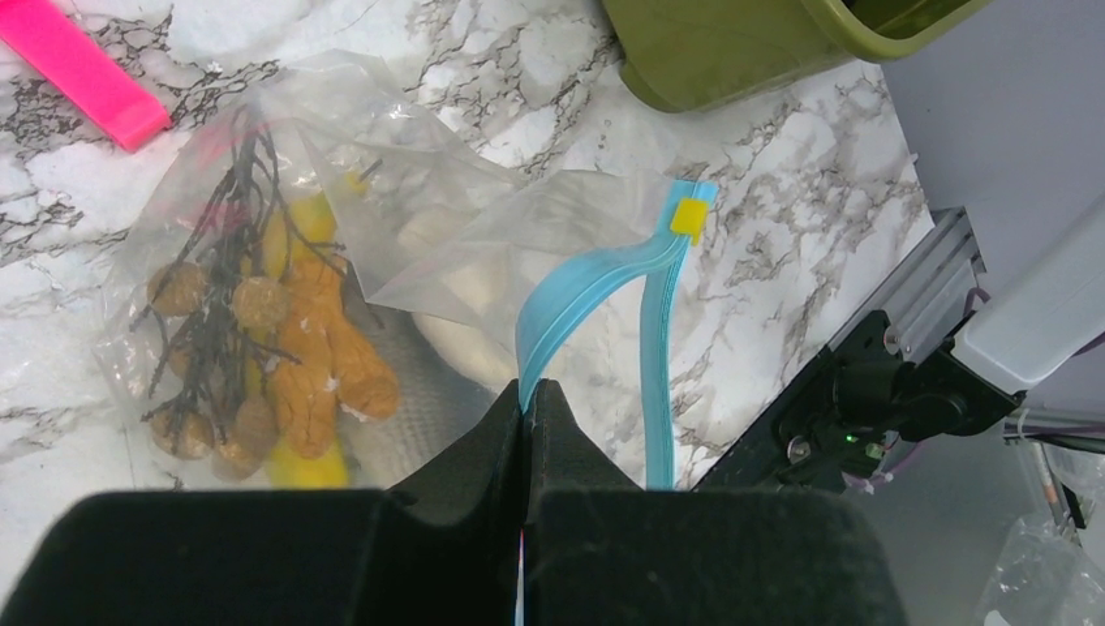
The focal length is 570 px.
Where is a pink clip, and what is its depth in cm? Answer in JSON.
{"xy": [39, 33], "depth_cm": 23.9}
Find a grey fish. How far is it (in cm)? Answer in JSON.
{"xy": [392, 446], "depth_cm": 27.5}
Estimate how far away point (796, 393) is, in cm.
50.3
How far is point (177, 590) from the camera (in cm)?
3.0
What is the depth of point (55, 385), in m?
0.246
